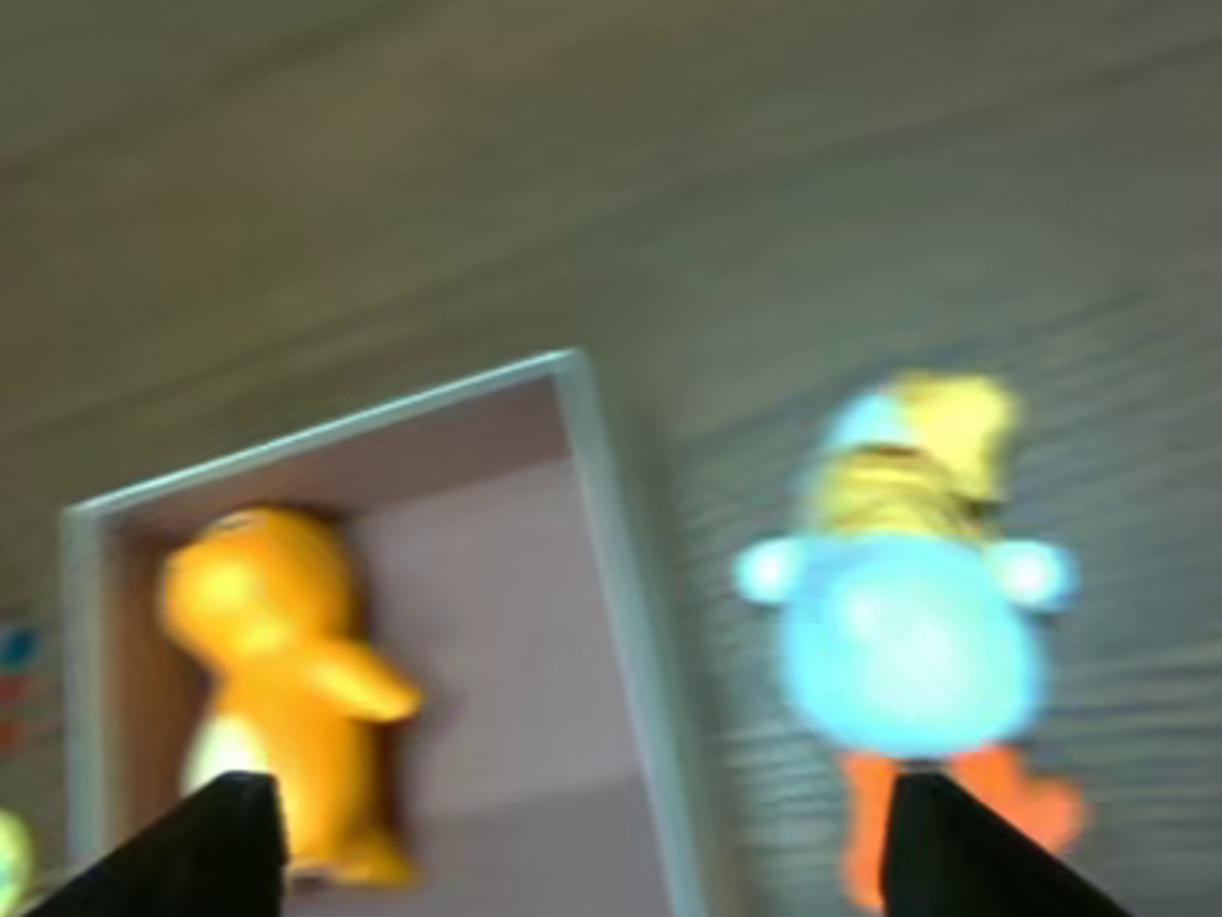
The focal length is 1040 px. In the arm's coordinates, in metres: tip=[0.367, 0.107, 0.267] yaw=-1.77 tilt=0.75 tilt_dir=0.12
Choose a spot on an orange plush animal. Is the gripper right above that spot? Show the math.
Orange plush animal: at (259, 584)
Where the gripper would land: (798, 771)
Gap right in the picture ≈ -0.182 m
Gap up in the picture ≈ 0.064 m
Picture right, in the arm's axes = (cos(yaw), sin(yaw)) = (cos(-1.77), sin(-1.77)) = (-0.198, -0.980)
Picture up, in the arm's axes = (-sin(yaw), cos(yaw)) = (0.980, -0.198)
Move = gap right · picture right + gap up · picture up = -0.182 · (-0.198, -0.980) + 0.064 · (0.980, -0.198) = (0.099, 0.166) m
Target = tip + move = (0.367, 0.107) + (0.099, 0.166) = (0.466, 0.273) m
Distance to move = √(0.099² + 0.166²) = 0.193 m
Lined up (within 0.02 m)? 0.193 ≥ 0.02, so no
